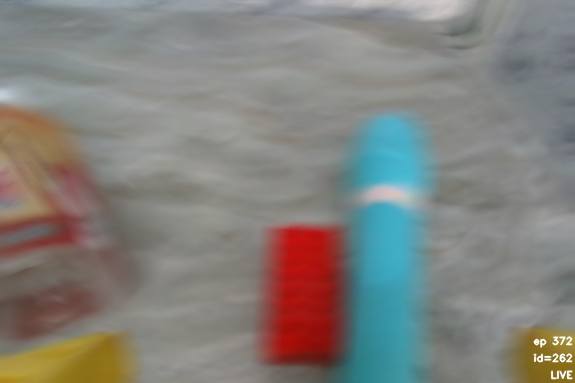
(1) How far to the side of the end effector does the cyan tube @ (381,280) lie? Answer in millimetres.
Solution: right by 27
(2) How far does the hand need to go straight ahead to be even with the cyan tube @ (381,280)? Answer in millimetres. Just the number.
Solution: 70
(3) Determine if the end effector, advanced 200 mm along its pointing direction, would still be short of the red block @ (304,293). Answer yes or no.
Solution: no
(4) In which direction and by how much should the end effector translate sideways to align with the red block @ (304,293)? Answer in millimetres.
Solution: left by 7
